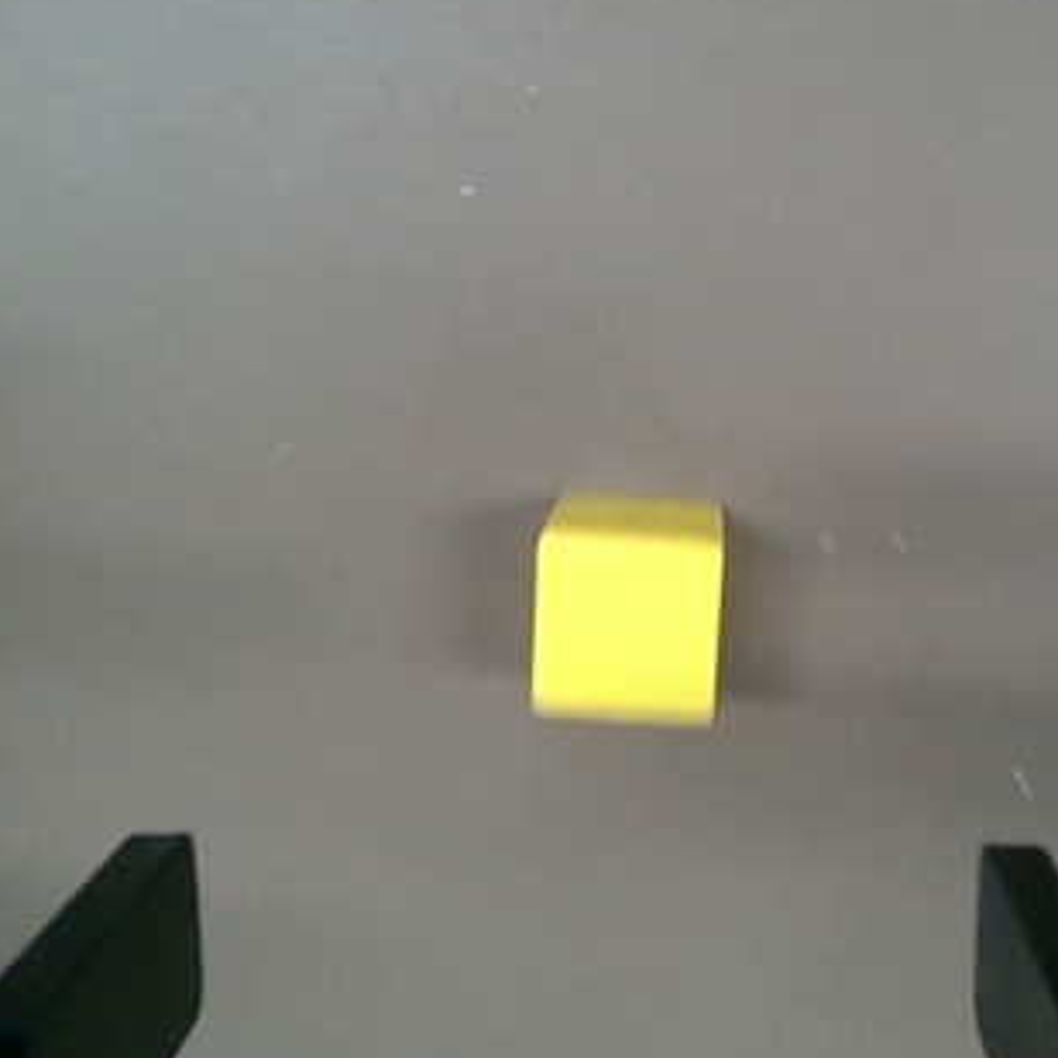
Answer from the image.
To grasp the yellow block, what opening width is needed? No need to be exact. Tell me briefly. About 5cm.
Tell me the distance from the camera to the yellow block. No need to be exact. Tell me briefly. Roughly 35cm from the viewpoint.
